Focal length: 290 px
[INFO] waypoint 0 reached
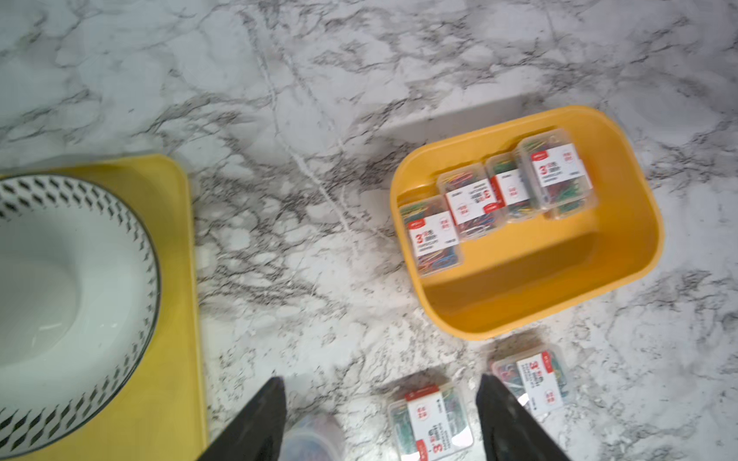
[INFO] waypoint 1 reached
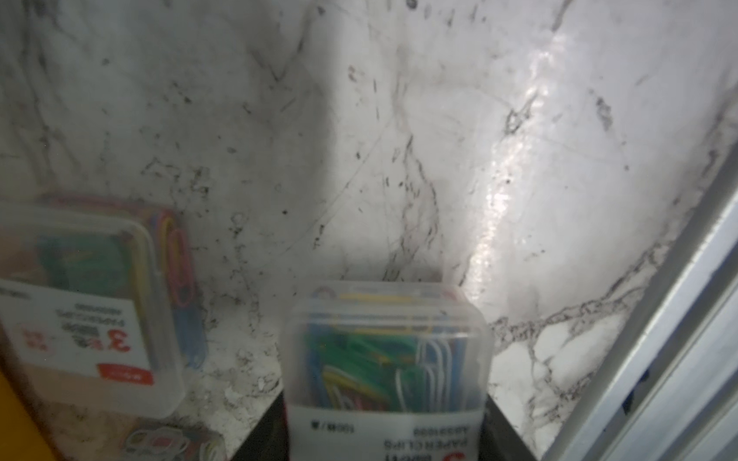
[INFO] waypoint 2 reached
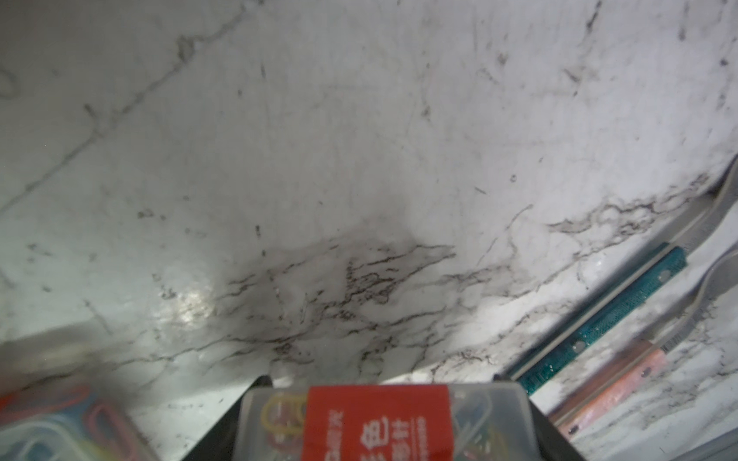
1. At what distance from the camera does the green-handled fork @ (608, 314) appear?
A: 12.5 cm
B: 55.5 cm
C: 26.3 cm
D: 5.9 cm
A
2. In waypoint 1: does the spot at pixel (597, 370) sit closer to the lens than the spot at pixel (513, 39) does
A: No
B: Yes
A
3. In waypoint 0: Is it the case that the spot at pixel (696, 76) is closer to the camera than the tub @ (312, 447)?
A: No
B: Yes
A
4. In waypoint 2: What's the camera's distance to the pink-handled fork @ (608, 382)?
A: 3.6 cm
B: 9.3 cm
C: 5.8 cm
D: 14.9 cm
D
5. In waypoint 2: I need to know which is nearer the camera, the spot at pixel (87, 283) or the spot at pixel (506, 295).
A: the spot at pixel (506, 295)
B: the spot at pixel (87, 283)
B
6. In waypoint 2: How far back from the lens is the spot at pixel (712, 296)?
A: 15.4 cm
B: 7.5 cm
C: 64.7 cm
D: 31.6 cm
A
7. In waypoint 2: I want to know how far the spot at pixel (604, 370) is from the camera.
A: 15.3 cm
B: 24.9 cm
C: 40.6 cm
A
